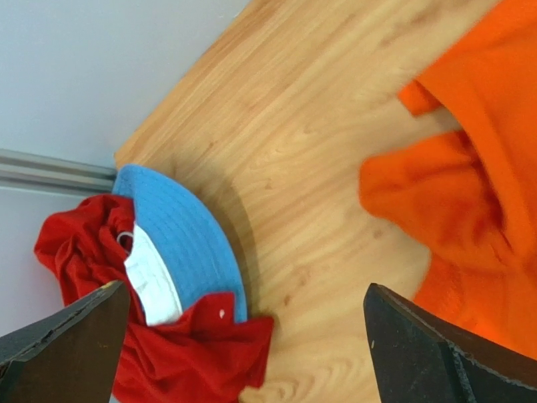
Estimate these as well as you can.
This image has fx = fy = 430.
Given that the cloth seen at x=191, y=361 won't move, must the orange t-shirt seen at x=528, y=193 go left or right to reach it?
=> left
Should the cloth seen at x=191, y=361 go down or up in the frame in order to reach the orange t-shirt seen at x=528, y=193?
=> up
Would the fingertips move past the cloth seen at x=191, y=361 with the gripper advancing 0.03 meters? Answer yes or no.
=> no
